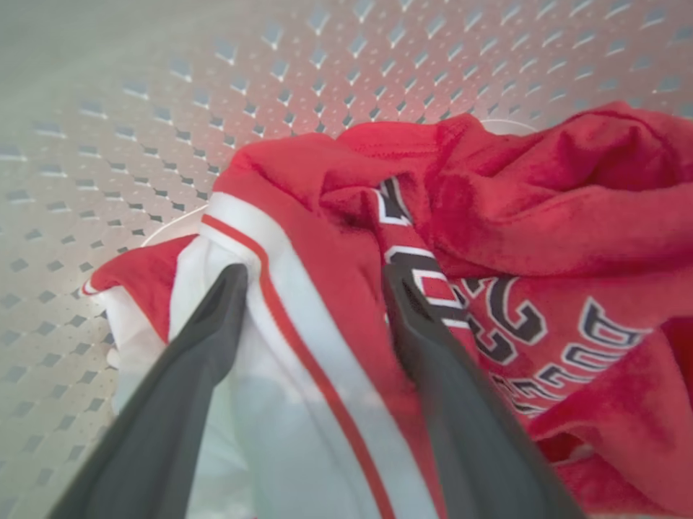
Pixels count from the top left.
[request] Which of the surface at (444,255) or the surface at (631,287) is the shorter distance from the camera?
[reply] The surface at (631,287).
[request] Guess how far the surface at (590,347) is from the lens.
[reply] 9.8 centimetres.
[request] What's the camera depth reading for the surface at (648,445)?
[reply] 11.1 centimetres.
[request] Estimate depth: the surface at (85,327).
[reply] 14.0 centimetres.
[request] Distance of the surface at (572,269) from camera < 13 centimetres?
[reply] Yes.
[request] Along the viewing direction, how far away is the surface at (390,140)?
[reply] 14.4 centimetres.
